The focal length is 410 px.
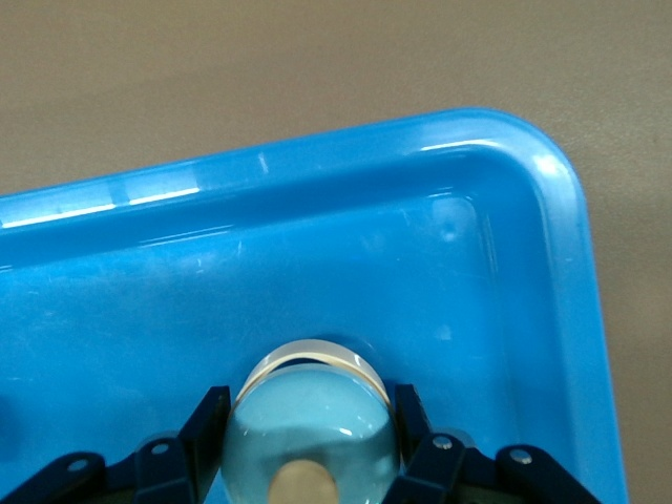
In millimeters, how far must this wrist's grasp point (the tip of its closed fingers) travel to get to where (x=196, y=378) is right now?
49

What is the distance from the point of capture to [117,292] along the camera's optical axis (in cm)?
16.9

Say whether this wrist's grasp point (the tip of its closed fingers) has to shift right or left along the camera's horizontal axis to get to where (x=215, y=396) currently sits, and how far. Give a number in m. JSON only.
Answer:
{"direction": "left", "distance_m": 0.033}

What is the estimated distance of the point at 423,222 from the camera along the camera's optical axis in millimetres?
158

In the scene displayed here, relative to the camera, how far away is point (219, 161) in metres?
0.13

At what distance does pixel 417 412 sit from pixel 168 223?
0.362 ft

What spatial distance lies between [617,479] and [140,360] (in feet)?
0.59

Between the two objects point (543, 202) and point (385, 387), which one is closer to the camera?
point (543, 202)

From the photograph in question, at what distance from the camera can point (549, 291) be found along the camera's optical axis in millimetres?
130

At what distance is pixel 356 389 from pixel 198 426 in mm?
50

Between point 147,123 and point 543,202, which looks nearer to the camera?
point 543,202

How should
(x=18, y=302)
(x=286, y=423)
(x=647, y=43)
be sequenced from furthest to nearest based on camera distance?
(x=18, y=302)
(x=647, y=43)
(x=286, y=423)

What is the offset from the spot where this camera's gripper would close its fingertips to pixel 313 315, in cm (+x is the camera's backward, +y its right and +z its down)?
(0.0, 0.1, -3.5)

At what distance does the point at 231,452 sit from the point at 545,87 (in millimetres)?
171

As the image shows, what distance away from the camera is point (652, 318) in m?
0.16

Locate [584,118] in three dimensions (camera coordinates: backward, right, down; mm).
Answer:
(-154, 94, -52)

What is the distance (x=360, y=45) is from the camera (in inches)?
6.27

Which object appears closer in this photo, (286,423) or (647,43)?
(286,423)

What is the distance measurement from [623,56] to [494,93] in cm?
4.9

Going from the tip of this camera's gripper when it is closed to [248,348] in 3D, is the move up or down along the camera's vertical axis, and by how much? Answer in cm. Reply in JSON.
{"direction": "up", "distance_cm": 2.1}

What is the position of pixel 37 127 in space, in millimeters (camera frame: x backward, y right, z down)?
(-171, -128, -54)

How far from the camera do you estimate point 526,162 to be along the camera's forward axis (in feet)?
0.41

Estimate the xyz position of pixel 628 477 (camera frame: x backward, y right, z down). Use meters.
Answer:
(-0.160, 0.115, 0.089)

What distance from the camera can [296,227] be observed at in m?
0.16

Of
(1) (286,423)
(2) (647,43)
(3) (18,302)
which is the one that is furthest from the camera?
(3) (18,302)

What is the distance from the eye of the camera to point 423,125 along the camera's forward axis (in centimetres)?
12.6
